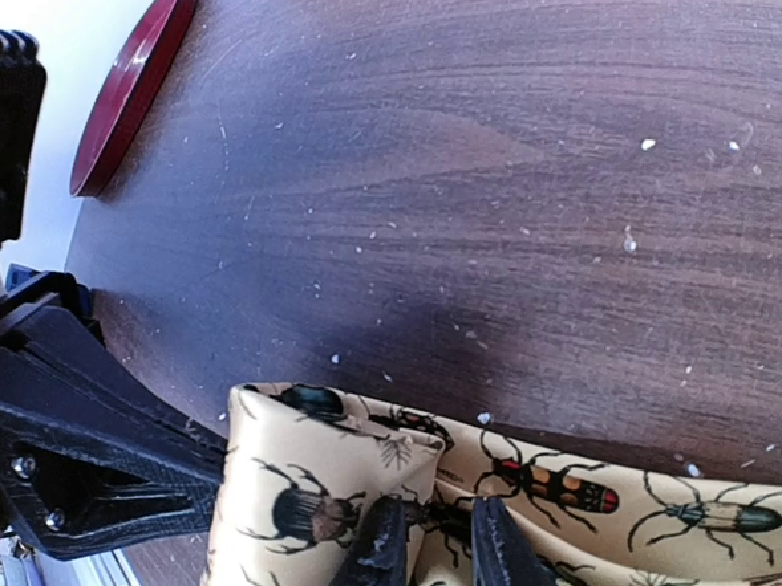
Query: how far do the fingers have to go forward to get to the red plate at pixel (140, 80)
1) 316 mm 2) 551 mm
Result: 1
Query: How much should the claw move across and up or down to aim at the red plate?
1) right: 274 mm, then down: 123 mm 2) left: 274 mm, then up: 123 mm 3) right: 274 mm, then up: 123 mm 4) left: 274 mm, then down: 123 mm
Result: 2
